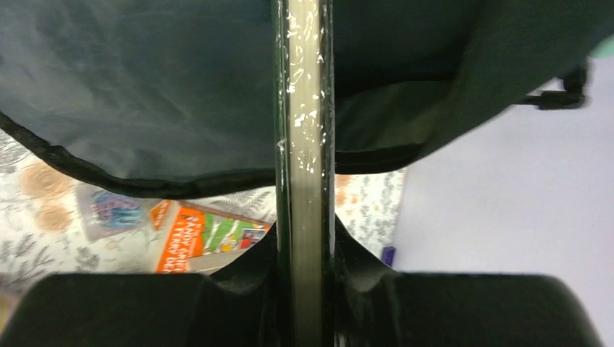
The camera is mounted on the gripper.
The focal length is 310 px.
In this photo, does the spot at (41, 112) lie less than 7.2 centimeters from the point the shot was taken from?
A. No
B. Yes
A
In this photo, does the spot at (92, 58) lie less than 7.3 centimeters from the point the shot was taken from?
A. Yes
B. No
B
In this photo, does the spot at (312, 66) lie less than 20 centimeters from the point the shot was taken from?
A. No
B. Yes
B
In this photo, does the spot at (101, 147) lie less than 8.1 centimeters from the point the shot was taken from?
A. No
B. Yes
A
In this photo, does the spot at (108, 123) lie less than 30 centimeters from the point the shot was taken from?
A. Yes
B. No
A
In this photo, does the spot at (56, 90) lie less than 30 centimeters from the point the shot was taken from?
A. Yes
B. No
A
